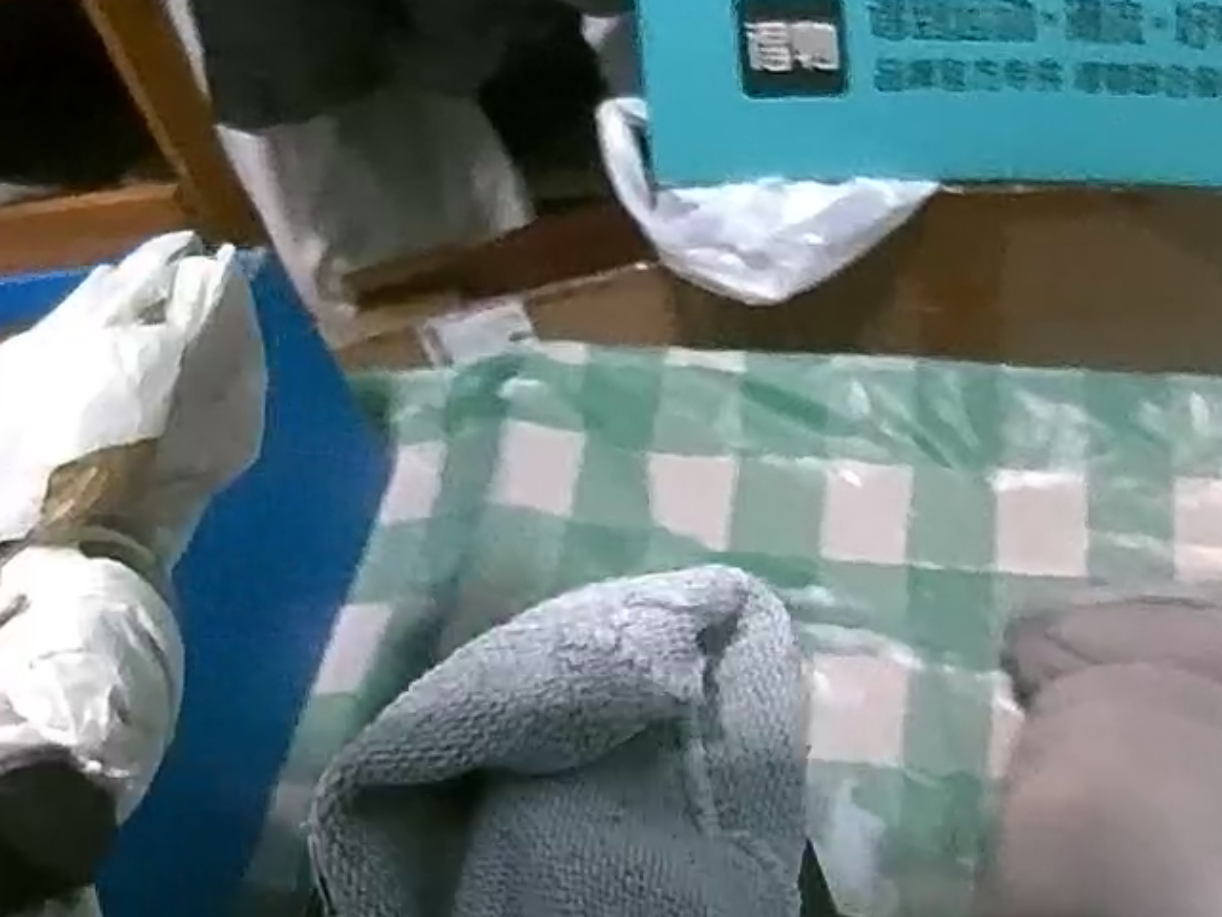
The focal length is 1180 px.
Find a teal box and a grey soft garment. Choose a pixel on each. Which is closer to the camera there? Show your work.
Teal box: pixel (810, 44), depth ≈ 50.8 cm
Grey soft garment: pixel (556, 854), depth ≈ 8.9 cm
Comparison: 8.9 < 50.8
Answer: grey soft garment
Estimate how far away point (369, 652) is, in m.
0.381
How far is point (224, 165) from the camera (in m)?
0.904
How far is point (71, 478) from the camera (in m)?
0.153
